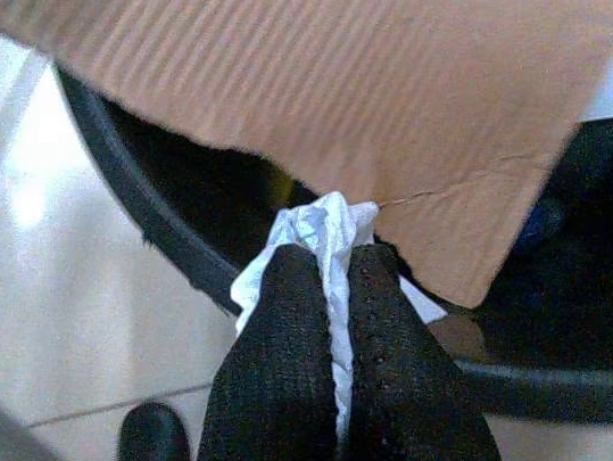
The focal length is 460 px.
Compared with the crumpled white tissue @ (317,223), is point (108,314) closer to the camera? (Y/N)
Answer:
N
